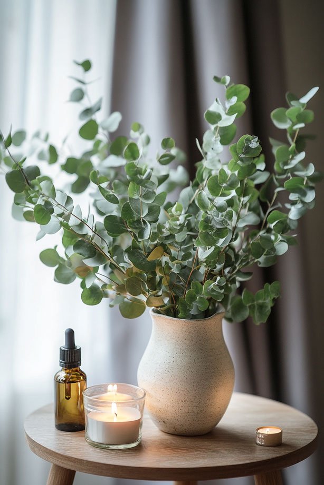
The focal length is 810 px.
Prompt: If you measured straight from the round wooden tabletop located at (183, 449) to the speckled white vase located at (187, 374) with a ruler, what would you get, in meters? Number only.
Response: 0.09

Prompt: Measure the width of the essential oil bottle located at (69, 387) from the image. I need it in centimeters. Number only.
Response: 4

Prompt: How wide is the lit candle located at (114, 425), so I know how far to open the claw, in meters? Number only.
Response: 0.06

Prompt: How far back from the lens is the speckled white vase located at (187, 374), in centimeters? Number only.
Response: 95

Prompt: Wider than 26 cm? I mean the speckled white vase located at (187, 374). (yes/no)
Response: No

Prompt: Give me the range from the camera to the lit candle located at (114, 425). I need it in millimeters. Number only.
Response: 917

